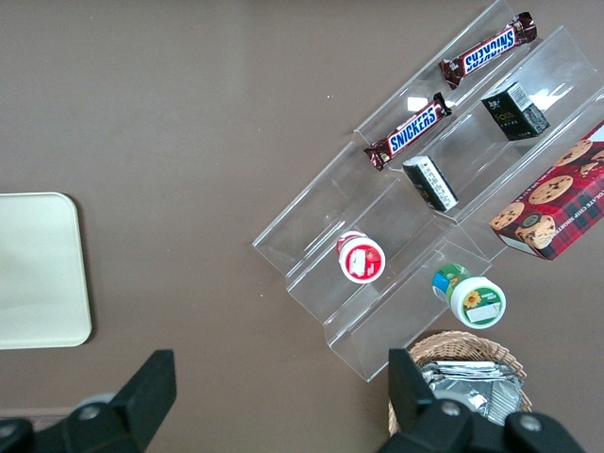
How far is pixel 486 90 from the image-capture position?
0.553 meters

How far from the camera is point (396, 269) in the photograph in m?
0.588

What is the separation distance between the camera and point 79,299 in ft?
2.009

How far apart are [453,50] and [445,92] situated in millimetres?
69

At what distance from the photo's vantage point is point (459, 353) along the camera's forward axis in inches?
24.52

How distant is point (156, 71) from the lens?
571 mm

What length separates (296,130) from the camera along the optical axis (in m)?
0.588

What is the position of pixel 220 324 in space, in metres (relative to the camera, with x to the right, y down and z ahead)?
(-0.146, 0.169, 0.628)

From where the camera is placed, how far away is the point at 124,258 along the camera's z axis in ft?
2.001

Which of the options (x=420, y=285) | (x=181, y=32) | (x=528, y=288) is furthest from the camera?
(x=528, y=288)

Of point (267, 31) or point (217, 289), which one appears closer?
point (267, 31)

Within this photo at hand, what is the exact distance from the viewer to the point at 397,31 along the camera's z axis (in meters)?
0.573

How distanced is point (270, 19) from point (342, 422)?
674 mm

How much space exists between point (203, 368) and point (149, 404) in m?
0.568

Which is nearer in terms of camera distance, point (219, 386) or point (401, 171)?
point (401, 171)

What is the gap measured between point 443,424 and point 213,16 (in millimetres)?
617

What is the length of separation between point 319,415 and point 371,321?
0.238m

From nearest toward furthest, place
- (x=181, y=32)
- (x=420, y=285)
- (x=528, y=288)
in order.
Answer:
(x=420, y=285)
(x=181, y=32)
(x=528, y=288)

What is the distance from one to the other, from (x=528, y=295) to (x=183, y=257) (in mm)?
578

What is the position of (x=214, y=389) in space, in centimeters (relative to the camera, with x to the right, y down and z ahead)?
(-15.9, 28.3, 64.2)

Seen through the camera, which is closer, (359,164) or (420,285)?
(420,285)

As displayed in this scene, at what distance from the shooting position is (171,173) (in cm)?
59.4

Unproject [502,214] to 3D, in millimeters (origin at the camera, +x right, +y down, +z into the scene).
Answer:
(223, -10, 431)
